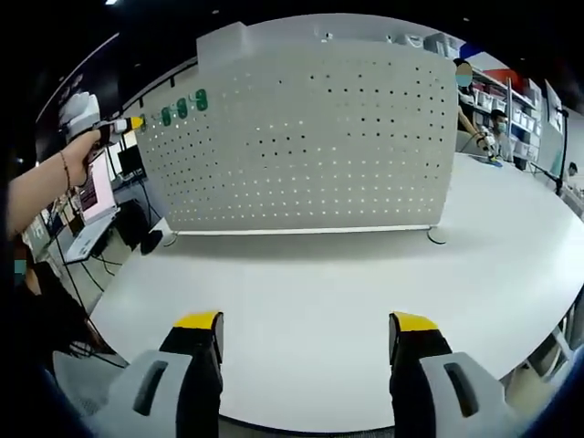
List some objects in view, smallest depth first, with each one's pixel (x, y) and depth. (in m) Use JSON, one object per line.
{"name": "green plastic hook", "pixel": [202, 101], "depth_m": 0.271}
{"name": "green plastic hook", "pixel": [182, 105], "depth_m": 0.273}
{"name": "green plastic hook", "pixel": [165, 112], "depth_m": 0.280}
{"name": "gray pegboard", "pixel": [334, 134], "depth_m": 0.296}

